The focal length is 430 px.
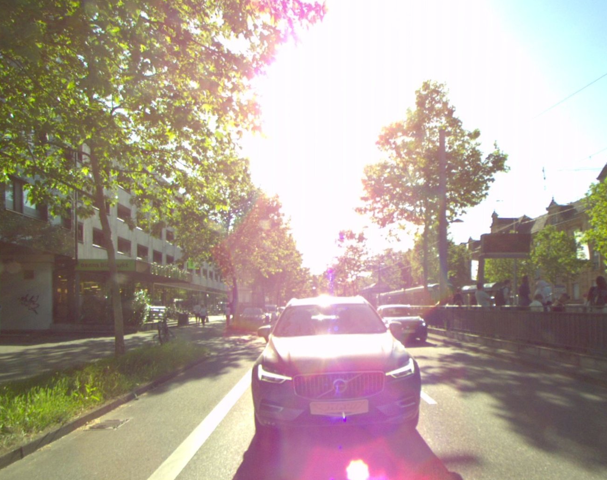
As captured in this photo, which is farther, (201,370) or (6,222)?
(6,222)

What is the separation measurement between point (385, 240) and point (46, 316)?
65.3 feet

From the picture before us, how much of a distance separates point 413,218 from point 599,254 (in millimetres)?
48873

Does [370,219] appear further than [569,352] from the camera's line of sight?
Yes

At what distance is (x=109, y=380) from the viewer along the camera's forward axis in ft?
25.8

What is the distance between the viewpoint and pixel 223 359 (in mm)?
13376

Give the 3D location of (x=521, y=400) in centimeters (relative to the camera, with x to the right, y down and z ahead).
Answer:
(359, 259, 639)

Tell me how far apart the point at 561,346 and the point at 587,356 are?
0.94m

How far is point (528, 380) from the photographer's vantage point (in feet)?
25.7

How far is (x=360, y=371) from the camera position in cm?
434

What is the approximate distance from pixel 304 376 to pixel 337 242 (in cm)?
5402

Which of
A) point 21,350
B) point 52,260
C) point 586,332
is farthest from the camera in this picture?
point 52,260

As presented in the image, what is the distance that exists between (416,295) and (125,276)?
3122 centimetres

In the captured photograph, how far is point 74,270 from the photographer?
82.4 feet

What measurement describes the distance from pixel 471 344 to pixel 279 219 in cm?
1829

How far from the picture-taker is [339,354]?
508 cm

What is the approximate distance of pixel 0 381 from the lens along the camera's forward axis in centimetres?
944

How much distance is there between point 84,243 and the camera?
102 ft

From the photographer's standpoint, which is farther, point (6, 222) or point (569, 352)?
point (6, 222)

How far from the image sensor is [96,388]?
735cm

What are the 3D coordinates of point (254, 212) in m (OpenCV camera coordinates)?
(-2.85, -1.55, 26.91)

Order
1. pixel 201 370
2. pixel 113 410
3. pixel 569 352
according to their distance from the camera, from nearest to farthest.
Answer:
pixel 113 410, pixel 569 352, pixel 201 370

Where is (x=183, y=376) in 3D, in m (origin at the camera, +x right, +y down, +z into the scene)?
(-2.86, 3.32, 10.17)
